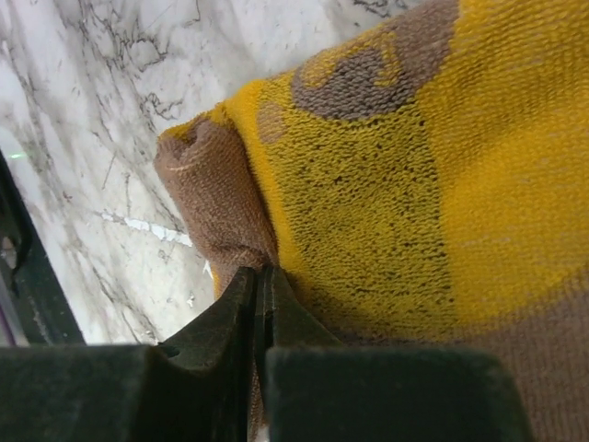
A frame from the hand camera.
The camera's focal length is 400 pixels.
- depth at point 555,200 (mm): 87
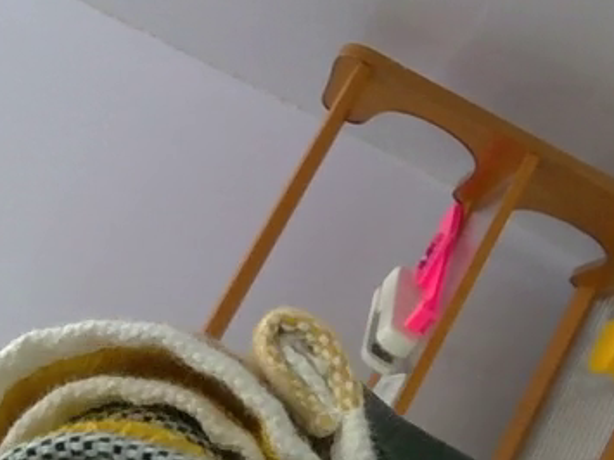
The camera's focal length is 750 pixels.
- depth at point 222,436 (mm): 80
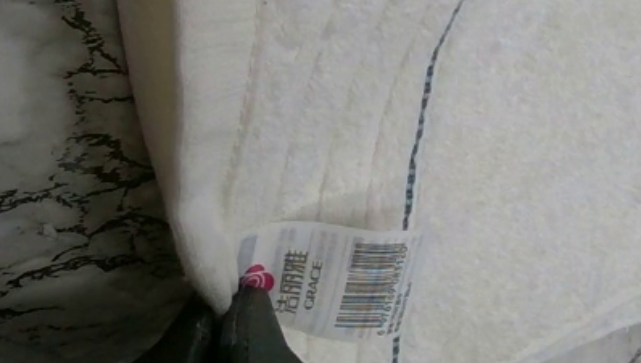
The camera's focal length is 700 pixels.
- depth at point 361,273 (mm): 164
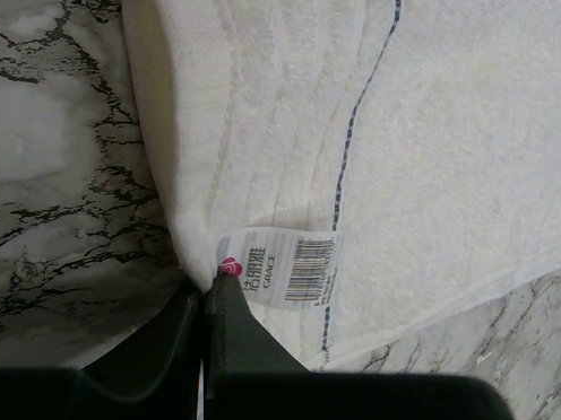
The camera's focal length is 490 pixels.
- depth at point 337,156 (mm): 158
